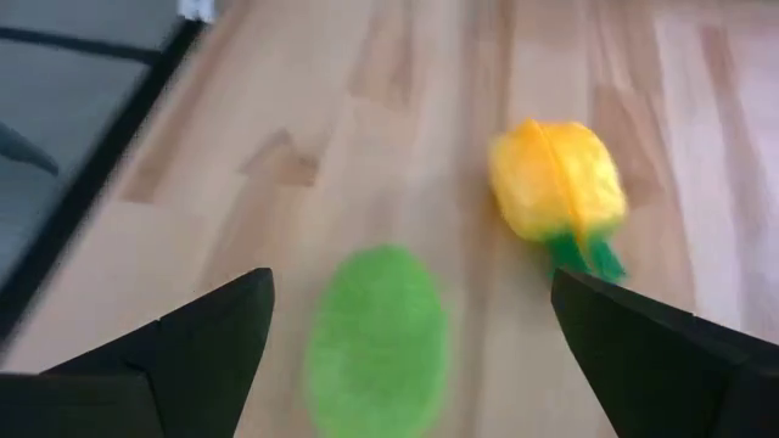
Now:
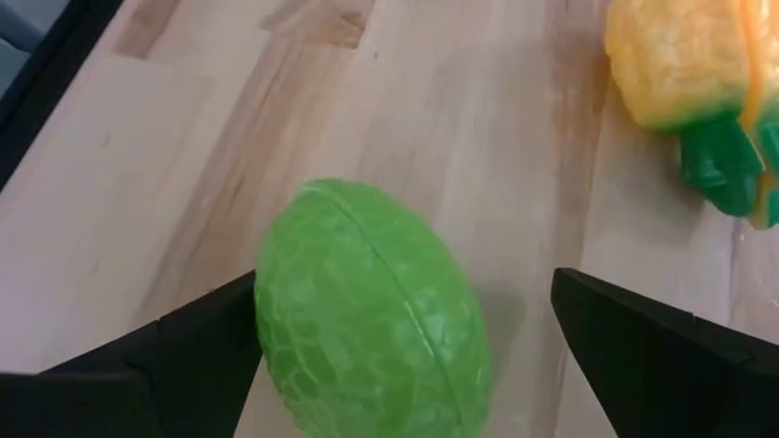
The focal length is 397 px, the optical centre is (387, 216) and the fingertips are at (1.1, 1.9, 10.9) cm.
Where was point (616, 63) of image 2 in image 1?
[499, 196]
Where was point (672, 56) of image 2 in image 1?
[525, 199]
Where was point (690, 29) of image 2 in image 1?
[531, 184]
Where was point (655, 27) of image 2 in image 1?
[510, 180]
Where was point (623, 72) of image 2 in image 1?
[503, 203]
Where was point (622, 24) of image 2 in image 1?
[496, 173]
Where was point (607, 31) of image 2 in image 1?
[489, 175]
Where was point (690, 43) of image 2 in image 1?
[532, 192]
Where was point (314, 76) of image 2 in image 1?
[281, 209]
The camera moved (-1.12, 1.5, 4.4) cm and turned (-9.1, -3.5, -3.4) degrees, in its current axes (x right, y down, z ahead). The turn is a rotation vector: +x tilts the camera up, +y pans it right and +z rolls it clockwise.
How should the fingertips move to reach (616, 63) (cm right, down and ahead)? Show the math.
Match in image 1: (499, 196)
Lens distortion: small
Corrected for the turn = (499, 196) rotated by (9.1, 3.5, 3.4) degrees = (531, 138)
Shift in x = 531 − 616 = -85 px
Pixels from centre = 531 − 387 = 144 px
Depth = (focal length × move right − pixels from centre × move ahead) ÷ shift = (397 × (-1.12) − 144 × 4.4) ÷ (-85) = (-444.64 − 633.6) ÷ (-85) = -1078.24 ÷ (-85) = 12.7 cm
Right of the camera = (x − centre x) × depth ÷ focal length = (616 − 387) × 12.7 ÷ 397 = 7.3 cm
Down from the camera = (y − centre y) × depth ÷ focal length = (63 − 216) × 12.7 ÷ 397 = -4.9 cm
From the fingertips = (right, down, depth) − fingertips = (7.3, -4.9, 12.7) − (1.1, 1.9, 10.9) = (6.2, -6.8, 1.8) cm
Between the fingers? no
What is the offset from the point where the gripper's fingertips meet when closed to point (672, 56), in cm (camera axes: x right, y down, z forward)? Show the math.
Match in image 1: (525, 199)
Lens distortion: small
Corrected for the turn = (525, 199) rotated by (9.1, 3.5, 3.4) degrees = (558, 143)
Shift in x = 558 − 672 = -114 px
Pixels from centre = 558 − 387 = 171 px
Depth = (focal length × move right − pixels from centre × move ahead) ÷ shift = (397 × (-1.12) − 171 × 4.4) ÷ (-114) = (-444.64 − 752.4) ÷ (-114) = -1197.04 ÷ (-114) = 10.5 cm
Right of the camera ≈ 7.7 cm
Down from the camera ≈ -4.3 cm
From the fingertips = (right, down, depth) − fingertips = (7.7, -4.3, 10.5) − (1.1, 1.9, 10.9) = (6.6, -6.2, -0.4) cm
Between the fingers? no
